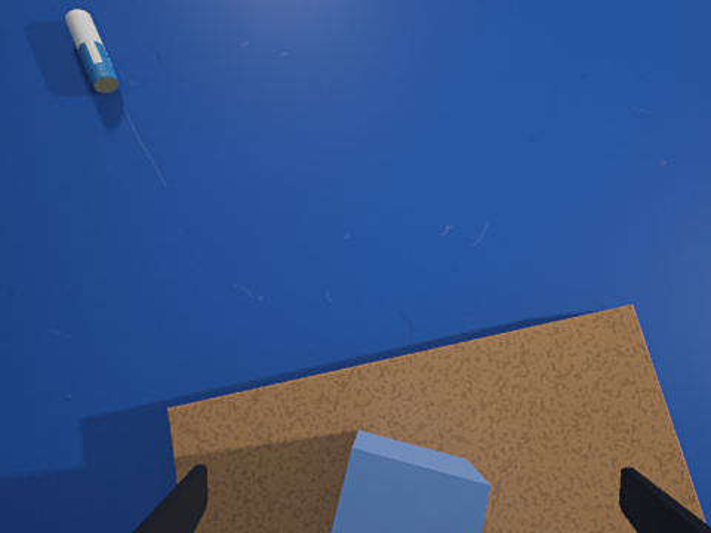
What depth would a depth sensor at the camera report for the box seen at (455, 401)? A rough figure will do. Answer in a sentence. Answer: Measured from the camera, the box seen at (455, 401) is 229 millimetres away.
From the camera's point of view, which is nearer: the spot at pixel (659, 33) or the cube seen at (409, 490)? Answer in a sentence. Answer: Of the cube seen at (409, 490) and the spot at pixel (659, 33), the one nearer the lens is the cube seen at (409, 490).
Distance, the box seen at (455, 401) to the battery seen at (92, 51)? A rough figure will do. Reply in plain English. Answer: Straight-line distance, the box seen at (455, 401) to the battery seen at (92, 51): 280 millimetres.
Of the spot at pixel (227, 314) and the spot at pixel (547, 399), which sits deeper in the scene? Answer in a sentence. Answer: Measured from the camera, the farther of the spot at pixel (227, 314) and the spot at pixel (547, 399) is the spot at pixel (227, 314).
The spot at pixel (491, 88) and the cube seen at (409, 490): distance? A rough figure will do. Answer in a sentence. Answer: Measured in 3D, the distance from the spot at pixel (491, 88) to the cube seen at (409, 490) is 223 millimetres.
